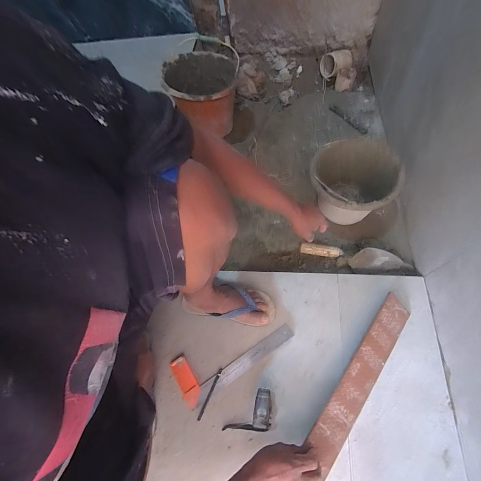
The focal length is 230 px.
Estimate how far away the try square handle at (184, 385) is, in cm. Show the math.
Opposite edges: (174, 358), (195, 406)
Physical size across the view ≈ 12.8 cm
Size in the image = √((195 − 174)² + (406 − 358)²) = 52 px
Depth = focal length × physical size / size in the image = 230 × 12.8 / 52 = 56.6 cm
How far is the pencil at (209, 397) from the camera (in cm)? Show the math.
Opposite edges: (220, 368), (197, 421)
Physical size across the view ≈ 13.9 cm
Size in the image = √((220 − 197)² + (421 − 368)²) = 58 px
Depth = focal length × physical size / size in the image = 230 × 13.9 / 58 = 55.1 cm
